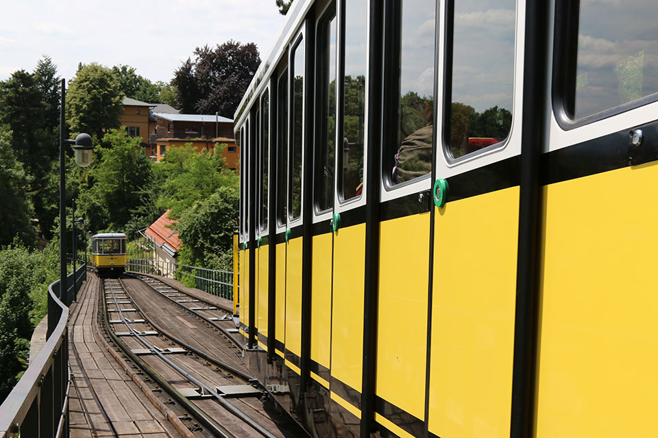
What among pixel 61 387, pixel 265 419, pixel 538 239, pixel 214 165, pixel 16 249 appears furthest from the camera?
pixel 214 165

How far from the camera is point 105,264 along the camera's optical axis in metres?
43.3

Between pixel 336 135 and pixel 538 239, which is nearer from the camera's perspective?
pixel 538 239

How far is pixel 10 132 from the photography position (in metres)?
71.1

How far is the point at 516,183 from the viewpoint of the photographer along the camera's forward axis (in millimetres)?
1952

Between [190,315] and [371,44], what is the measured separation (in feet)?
61.1

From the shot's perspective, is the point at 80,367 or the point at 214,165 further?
the point at 214,165

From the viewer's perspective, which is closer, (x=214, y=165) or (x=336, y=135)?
(x=336, y=135)

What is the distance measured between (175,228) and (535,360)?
45756 millimetres

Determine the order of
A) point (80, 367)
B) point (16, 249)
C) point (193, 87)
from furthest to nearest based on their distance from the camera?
1. point (193, 87)
2. point (16, 249)
3. point (80, 367)

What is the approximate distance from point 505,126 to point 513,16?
12.6 inches

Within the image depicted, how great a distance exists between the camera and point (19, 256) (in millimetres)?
40812

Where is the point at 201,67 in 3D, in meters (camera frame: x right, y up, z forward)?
(-13.10, 15.56, 72.00)

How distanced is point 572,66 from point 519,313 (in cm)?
66

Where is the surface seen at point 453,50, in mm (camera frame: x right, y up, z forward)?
(431, 585, 2434)

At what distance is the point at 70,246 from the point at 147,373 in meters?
59.3

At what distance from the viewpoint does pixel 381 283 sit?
10.3 ft

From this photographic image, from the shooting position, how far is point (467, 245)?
224cm

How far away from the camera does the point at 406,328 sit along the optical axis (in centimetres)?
282

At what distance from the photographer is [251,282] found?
775 centimetres

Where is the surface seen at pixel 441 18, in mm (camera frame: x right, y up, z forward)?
(397, 710, 2488)

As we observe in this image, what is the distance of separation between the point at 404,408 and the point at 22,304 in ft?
124

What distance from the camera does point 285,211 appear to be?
5707 mm
